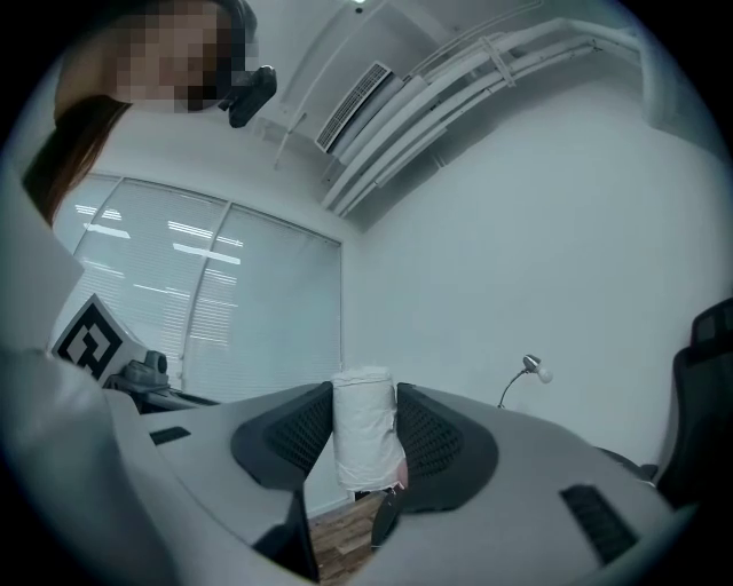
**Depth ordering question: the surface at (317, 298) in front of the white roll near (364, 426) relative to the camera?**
No

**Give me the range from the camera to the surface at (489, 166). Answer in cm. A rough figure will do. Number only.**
95

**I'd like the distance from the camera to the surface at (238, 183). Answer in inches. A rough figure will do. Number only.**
45

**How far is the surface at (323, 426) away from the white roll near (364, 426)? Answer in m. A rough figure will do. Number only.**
0.03

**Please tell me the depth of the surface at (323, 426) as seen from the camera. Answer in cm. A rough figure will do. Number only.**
9

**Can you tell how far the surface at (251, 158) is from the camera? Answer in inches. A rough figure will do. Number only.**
50

